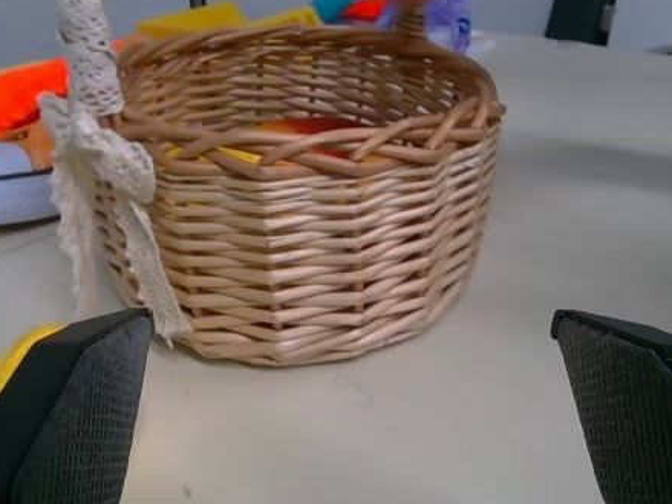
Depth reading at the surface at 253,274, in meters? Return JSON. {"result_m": 0.226}
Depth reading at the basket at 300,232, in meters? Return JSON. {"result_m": 0.222}
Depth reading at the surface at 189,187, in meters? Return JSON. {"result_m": 0.213}
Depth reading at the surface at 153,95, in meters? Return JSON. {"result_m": 0.328}
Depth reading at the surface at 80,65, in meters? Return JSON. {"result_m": 0.211}
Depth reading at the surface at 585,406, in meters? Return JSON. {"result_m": 0.096}
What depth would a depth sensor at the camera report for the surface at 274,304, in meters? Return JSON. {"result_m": 0.233}
